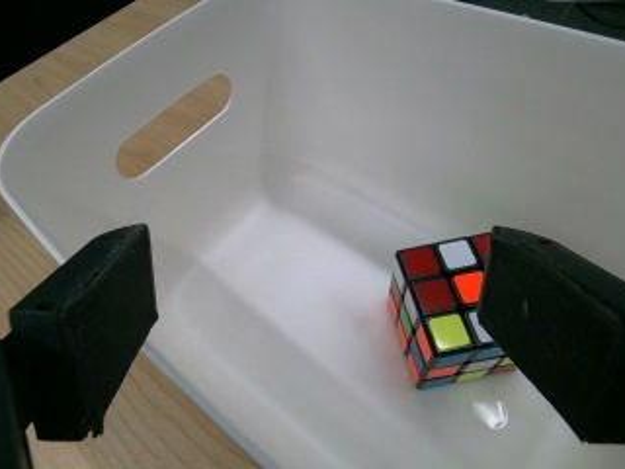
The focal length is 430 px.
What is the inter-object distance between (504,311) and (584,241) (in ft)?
0.524

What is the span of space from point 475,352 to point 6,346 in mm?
181

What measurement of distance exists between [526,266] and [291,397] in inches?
7.10

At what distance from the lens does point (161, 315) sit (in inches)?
10.50

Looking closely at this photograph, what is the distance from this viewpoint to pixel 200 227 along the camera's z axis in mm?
281

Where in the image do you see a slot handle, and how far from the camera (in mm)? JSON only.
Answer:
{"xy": [174, 124], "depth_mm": 386}

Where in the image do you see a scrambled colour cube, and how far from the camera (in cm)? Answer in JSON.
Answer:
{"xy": [444, 311], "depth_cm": 19.8}

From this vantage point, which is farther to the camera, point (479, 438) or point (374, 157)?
point (374, 157)

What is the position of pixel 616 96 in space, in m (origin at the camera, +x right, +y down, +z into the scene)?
(0.117, -0.053, 0.172)

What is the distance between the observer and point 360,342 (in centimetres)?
25.2

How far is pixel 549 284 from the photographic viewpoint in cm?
8.0

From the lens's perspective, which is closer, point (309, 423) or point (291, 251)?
point (309, 423)

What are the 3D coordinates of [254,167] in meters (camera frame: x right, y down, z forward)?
(-0.041, -0.048, 0.299)

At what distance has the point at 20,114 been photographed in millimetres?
419

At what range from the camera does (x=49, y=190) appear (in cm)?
17.6

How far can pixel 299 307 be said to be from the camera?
26.7cm

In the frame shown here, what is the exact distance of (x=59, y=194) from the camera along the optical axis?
0.183m

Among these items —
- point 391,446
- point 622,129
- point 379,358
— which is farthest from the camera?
point 379,358

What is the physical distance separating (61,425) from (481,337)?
0.556 ft

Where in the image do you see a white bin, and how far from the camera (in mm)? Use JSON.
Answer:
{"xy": [358, 118], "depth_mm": 263}
